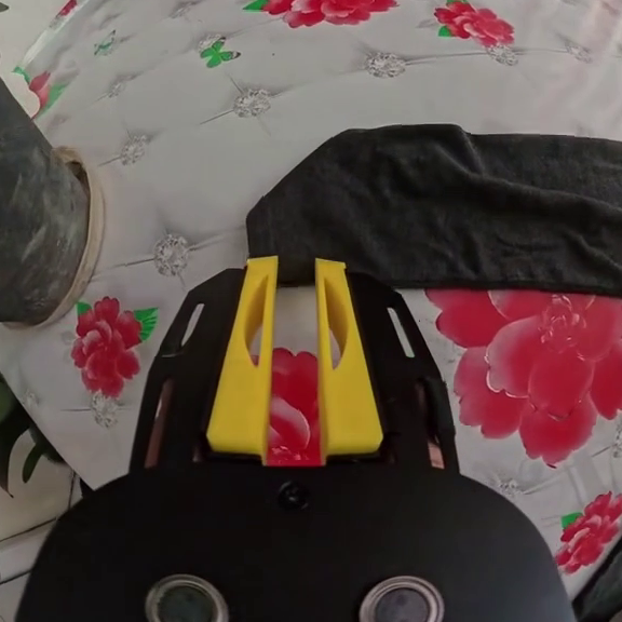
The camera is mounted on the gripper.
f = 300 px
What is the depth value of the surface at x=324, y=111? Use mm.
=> It's roughly 212 millimeters from the lens.
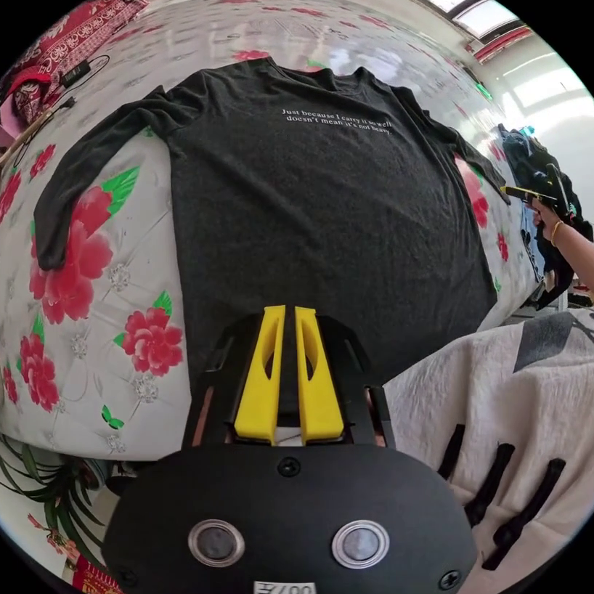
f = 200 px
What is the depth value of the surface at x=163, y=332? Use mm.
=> It's roughly 212 millimeters from the lens.
